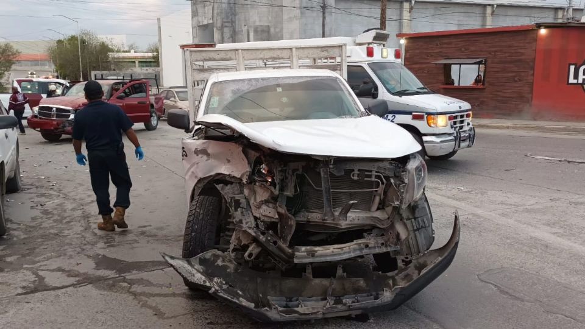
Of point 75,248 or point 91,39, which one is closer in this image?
point 75,248

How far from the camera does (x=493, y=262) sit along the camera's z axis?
16.5 feet

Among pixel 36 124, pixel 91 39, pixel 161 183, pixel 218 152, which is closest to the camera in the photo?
pixel 218 152

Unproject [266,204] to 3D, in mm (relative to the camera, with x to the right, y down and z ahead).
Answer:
(-187, 288, 3617)

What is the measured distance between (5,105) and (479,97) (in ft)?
63.3

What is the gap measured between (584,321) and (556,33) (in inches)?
725

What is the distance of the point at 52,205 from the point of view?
24.8ft

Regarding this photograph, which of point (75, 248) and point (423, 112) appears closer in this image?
point (75, 248)

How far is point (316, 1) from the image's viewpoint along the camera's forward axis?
126ft

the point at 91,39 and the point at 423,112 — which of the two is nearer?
the point at 423,112

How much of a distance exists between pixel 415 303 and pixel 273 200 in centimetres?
154

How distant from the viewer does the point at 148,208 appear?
24.1ft

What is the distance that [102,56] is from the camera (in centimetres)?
7031

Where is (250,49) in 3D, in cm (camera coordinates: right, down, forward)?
(-71, -195, 849)

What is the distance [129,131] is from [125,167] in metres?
0.45

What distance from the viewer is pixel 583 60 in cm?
1900

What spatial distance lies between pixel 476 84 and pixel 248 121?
18.9 metres

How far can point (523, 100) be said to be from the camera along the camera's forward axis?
66.2 feet

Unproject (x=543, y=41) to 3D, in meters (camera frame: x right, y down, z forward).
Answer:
(9.76, -4.79, 19.47)

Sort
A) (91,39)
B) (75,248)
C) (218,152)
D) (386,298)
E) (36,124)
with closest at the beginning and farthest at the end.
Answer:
(386,298)
(218,152)
(75,248)
(36,124)
(91,39)

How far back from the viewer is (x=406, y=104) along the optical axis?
31.1 ft

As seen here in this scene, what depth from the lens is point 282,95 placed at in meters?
5.40

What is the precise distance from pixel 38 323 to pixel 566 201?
22.7 ft
